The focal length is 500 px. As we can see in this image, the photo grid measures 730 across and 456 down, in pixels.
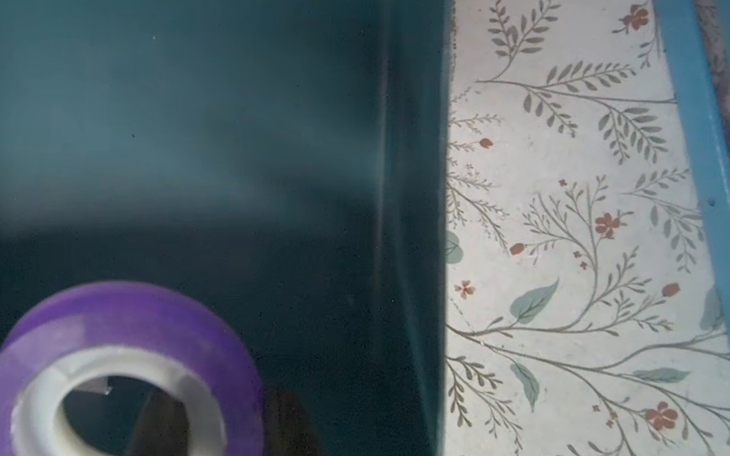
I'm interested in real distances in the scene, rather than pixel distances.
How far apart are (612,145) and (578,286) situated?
3.16 inches

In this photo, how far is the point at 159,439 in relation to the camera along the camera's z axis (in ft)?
0.26

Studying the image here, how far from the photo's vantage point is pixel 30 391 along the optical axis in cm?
8.9

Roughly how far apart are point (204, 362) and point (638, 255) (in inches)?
12.66

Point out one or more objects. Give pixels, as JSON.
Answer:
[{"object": "purple tape", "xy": [118, 317]}]

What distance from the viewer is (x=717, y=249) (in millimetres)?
351

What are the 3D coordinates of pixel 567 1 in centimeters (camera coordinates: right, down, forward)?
(11.6, -12.8, 32.6)

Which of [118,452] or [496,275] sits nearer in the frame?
[118,452]

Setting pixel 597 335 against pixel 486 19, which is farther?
pixel 597 335

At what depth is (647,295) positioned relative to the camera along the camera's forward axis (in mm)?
359

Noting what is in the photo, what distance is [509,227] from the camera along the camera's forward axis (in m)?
0.34

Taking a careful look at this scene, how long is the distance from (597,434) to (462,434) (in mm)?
76

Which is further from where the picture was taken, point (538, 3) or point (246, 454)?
point (538, 3)

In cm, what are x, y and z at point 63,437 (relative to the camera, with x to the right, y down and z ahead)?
(-6.1, 4.0, 9.7)

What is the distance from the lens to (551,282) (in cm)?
35.1

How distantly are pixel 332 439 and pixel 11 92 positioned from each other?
0.491 feet

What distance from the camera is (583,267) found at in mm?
352

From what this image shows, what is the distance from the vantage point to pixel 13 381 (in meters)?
0.09
